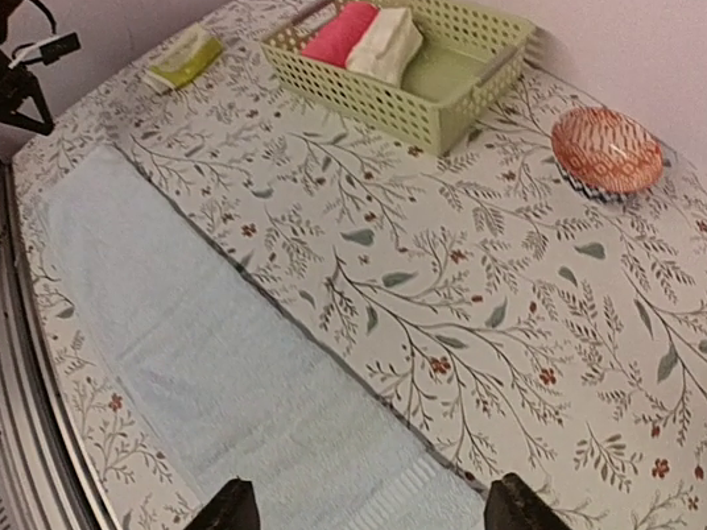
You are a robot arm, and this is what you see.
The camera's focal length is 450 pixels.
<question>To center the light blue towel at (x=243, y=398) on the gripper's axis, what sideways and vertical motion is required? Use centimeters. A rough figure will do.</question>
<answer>It's 11 cm to the left and 17 cm down in the gripper's frame.</answer>
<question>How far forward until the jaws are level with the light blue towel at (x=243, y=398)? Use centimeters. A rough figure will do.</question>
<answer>23 cm from the fingertips.</answer>
